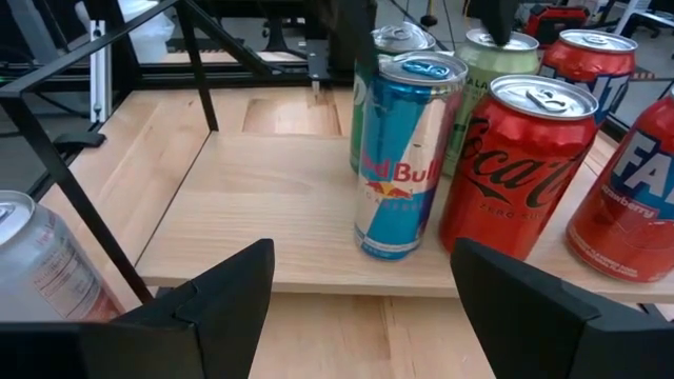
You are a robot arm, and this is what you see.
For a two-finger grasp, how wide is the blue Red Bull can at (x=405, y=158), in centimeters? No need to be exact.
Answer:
Roughly 5 centimeters
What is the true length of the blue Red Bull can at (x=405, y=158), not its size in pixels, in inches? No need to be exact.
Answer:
Roughly 5 inches
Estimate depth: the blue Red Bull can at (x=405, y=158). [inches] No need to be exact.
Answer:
Roughly 8 inches
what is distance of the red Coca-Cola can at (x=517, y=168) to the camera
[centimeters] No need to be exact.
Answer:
Roughly 18 centimeters
